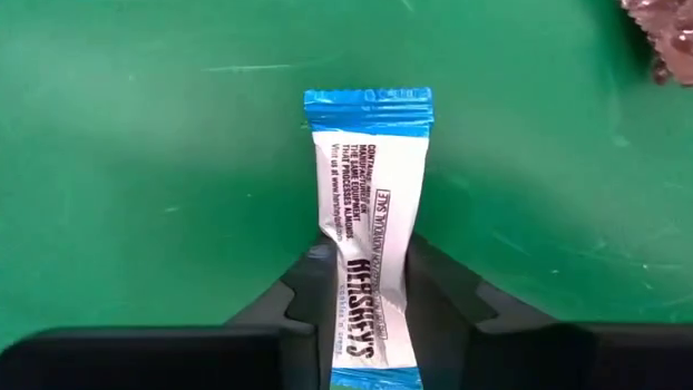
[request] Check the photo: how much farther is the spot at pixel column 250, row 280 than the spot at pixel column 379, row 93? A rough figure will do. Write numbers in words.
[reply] Two centimetres
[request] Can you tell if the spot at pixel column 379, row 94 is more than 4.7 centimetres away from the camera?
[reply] Yes
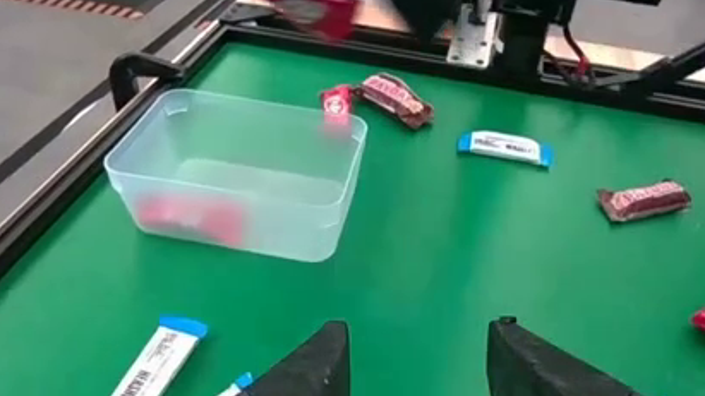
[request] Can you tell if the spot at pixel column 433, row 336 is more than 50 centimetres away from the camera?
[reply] No
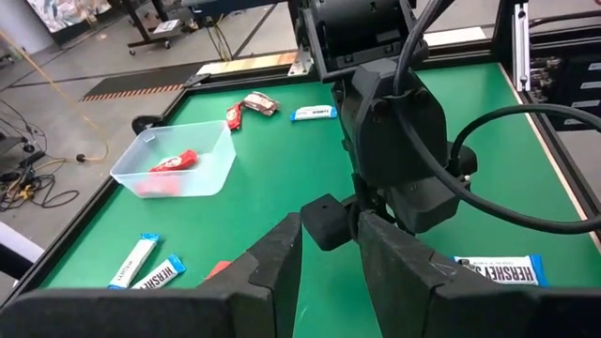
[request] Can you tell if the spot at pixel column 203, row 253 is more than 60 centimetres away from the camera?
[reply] No
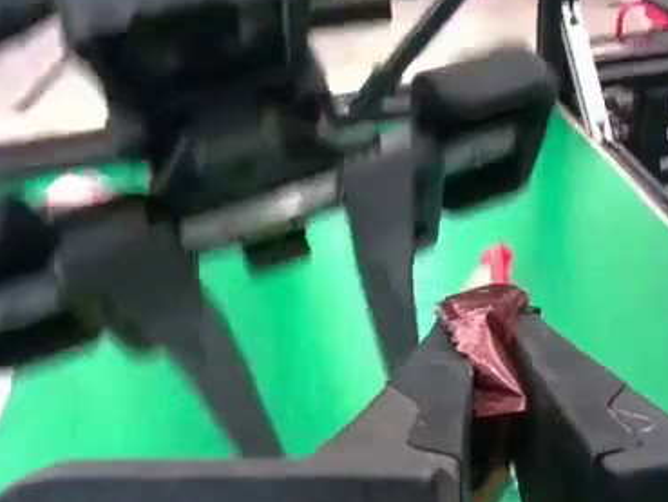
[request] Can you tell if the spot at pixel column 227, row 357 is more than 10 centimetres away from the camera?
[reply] Yes
